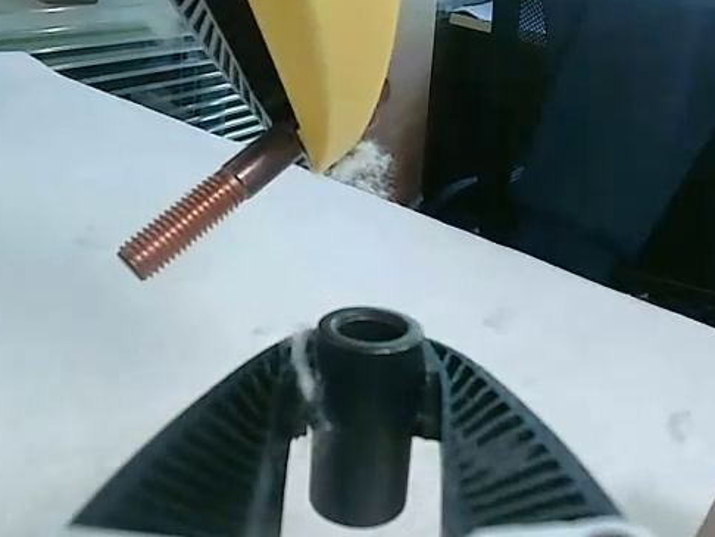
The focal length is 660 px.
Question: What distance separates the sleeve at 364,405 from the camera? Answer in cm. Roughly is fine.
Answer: I'd estimate 12 cm.

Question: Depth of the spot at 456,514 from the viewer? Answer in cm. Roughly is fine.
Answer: Somewhere near 8 cm.

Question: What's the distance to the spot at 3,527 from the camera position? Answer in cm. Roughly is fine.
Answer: It's 24 cm away.

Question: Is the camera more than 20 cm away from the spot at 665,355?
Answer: Yep.

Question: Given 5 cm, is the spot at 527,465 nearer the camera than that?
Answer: Nope.

